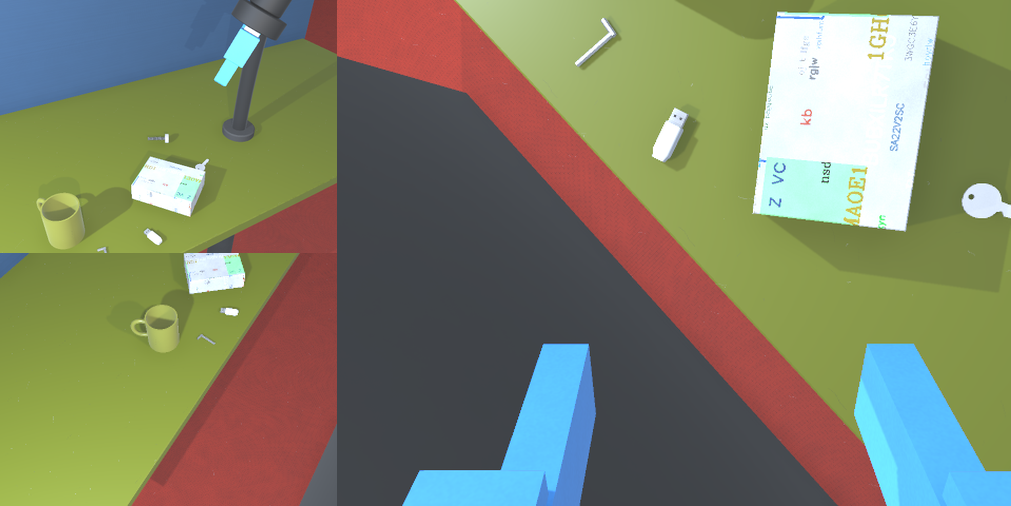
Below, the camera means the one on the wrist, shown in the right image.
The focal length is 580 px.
| left or right from the jaws to the box | right |
| claw alignment to the hex key at 599,44 | left: 8 cm, up: 1 cm |
| jaw tips to the hex key at 599,44 forward along the gripper's pointing direction | 39 cm |
